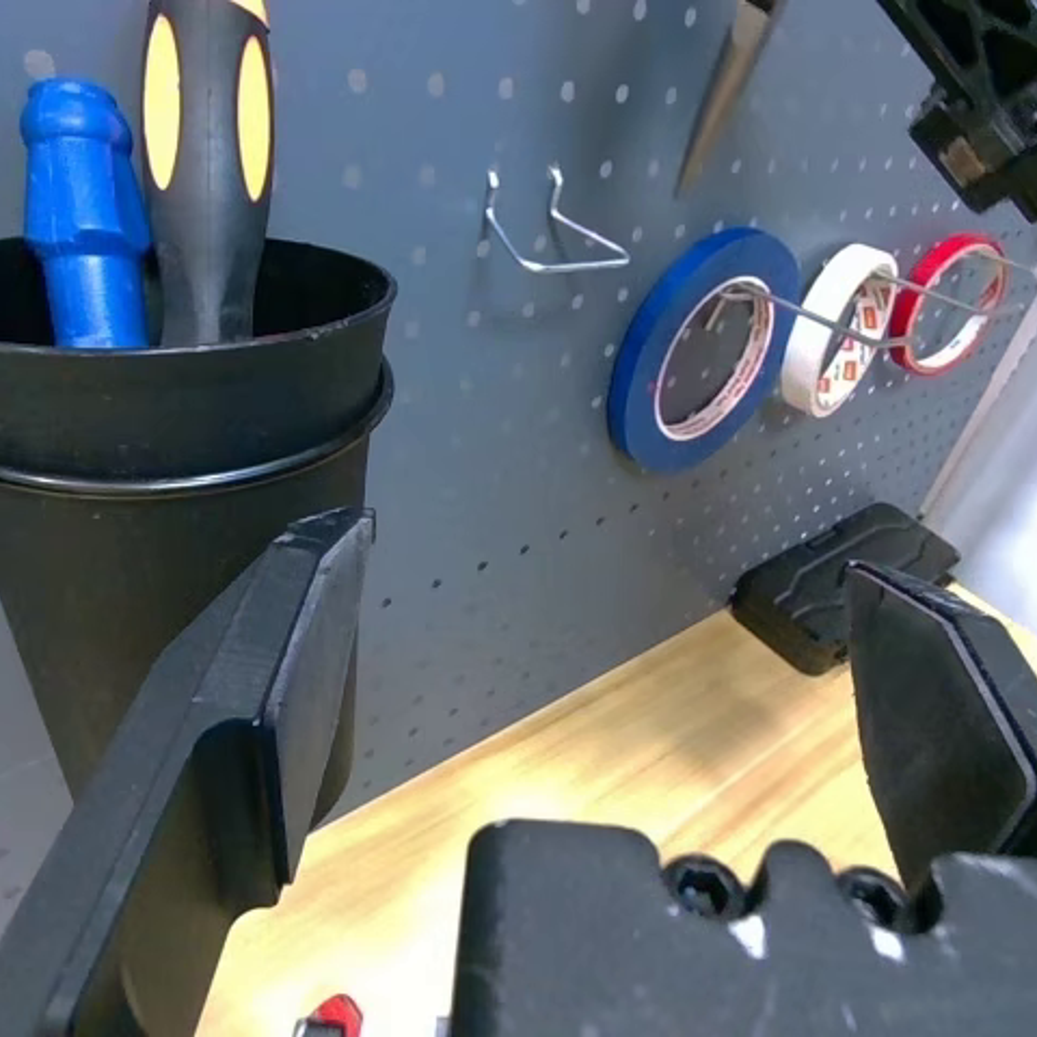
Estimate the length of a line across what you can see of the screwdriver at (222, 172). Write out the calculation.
Real size ≈ 2.4 cm
Edge pixels: (145, 172), (271, 172)
Size in the image = 271 - 145 = 126 px
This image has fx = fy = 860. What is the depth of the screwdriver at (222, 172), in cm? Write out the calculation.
Distance = focal length * real size / size in the image = 860 * 2.4 / 126 = 16.4 cm
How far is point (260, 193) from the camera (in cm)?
17.4
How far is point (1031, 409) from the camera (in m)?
0.938
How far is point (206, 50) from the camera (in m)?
0.162
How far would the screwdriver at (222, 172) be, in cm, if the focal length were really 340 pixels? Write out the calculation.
Distance = focal length * real size / size in the image = 340 * 2.4 / 126 = 6.5 cm
